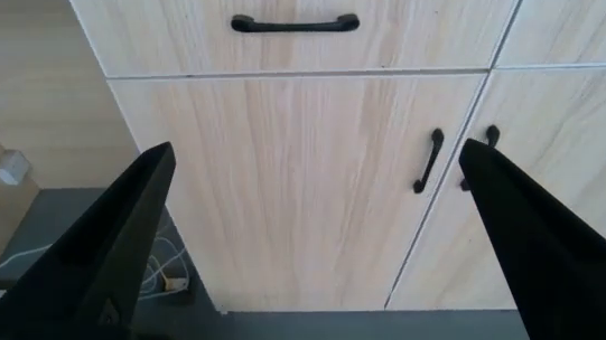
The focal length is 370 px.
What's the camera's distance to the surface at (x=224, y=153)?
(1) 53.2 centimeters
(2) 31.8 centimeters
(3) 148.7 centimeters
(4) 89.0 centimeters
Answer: 1
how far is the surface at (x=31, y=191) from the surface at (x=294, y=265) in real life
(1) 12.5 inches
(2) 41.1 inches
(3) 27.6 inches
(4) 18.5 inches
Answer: 2
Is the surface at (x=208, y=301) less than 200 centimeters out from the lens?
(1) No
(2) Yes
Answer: 2
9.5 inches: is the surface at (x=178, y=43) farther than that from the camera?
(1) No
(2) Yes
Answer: 2
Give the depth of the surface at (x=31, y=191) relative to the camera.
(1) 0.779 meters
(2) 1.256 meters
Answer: 2
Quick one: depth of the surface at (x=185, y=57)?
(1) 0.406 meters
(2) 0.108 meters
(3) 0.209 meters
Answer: 1
